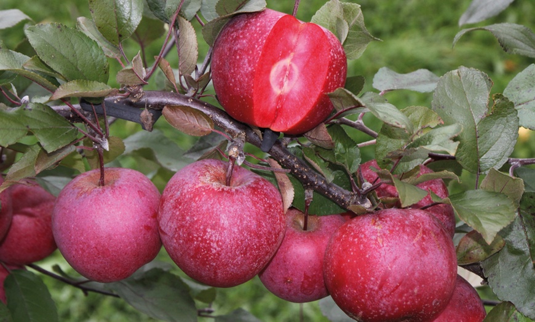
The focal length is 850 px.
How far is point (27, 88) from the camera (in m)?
0.650
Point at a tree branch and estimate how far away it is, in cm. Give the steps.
Location: (251, 137)
Endpoints: (107, 98), (367, 203)
Apparent size = sqrt((367 - 107)^2 + (203 - 98)^2) = 280 px
Actual size: about 16.6 cm
Depth = focal length * actual size / apparent size = 850 * 16.6 / 280 = 50.4 cm
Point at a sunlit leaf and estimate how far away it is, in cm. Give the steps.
Location: (69, 51)
Endpoints: (26, 28), (108, 74)
Apparent size = sqrt((108 - 26)^2 + (74 - 28)^2) = 94 px
Actual size: about 5.3 cm
Depth = focal length * actual size / apparent size = 850 * 5.3 / 94 = 47.9 cm
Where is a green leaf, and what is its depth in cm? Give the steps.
Location: (476, 118)
Endpoints: (453, 70), (500, 165)
Apparent size = sqrt((500 - 453)^2 + (165 - 70)^2) = 106 px
Actual size: about 6.3 cm
Depth = focal length * actual size / apparent size = 850 * 6.3 / 106 = 50.5 cm
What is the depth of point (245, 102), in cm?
47.4
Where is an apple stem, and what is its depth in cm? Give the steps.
Location: (307, 206)
Endpoints: (304, 230), (309, 188)
Apparent size = sqrt((309 - 304)^2 + (230 - 188)^2) = 42 px
Actual size: about 2.5 cm
Depth = focal length * actual size / apparent size = 850 * 2.5 / 42 = 50.6 cm
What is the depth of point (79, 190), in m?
0.505
